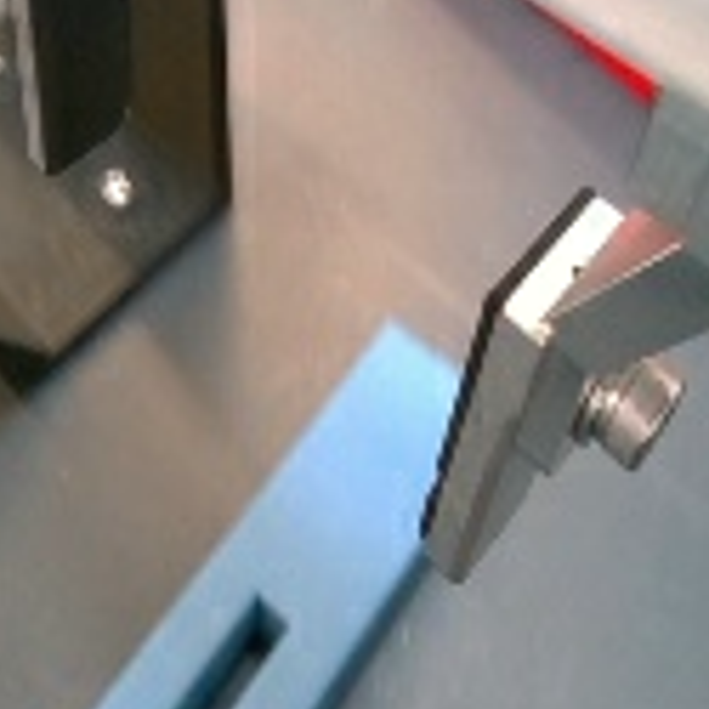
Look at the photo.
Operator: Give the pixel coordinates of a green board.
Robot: No green board in view.
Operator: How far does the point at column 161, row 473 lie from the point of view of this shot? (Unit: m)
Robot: 0.248 m.
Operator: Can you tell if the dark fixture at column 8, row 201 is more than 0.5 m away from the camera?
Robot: No.
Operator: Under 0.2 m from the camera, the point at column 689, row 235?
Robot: Yes.
